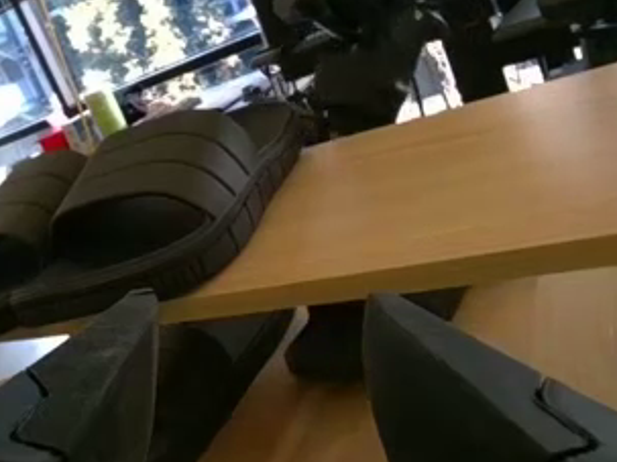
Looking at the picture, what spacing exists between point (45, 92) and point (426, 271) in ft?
12.060

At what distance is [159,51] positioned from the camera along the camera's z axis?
3.271 metres

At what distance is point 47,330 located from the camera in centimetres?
31.7

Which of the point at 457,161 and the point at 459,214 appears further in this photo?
the point at 457,161

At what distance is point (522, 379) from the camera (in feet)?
0.257

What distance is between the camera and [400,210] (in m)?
0.289

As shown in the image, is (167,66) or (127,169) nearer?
(127,169)

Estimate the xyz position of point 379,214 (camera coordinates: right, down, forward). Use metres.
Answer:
(0.030, -0.007, 0.296)

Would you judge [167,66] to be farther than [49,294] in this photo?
Yes

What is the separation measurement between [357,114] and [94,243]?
0.921ft

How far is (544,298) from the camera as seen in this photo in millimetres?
467

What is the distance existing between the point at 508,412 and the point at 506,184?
214 millimetres

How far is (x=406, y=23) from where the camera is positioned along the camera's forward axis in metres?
0.567

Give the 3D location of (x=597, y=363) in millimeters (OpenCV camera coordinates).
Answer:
(156, 72, 392)

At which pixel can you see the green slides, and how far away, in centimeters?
(261,342), 52.1 centimeters

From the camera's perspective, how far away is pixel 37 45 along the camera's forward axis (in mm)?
3385

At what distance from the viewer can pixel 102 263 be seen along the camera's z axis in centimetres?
32.2
